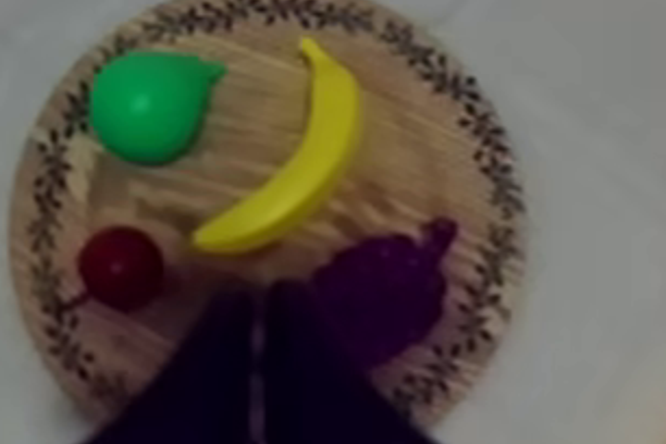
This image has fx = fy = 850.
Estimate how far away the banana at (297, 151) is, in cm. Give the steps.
Actual span ≈ 12.5 cm
Edges: (242, 252), (344, 67)
Span in the image = √((344 - 242)² + (252 - 67)²) = 211 px
Depth = focal length × actual span / span in the image = 850 × 12.5 / 211 = 50.4 cm
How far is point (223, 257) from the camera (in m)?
0.490
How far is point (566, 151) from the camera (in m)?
0.516
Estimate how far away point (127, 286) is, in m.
0.453
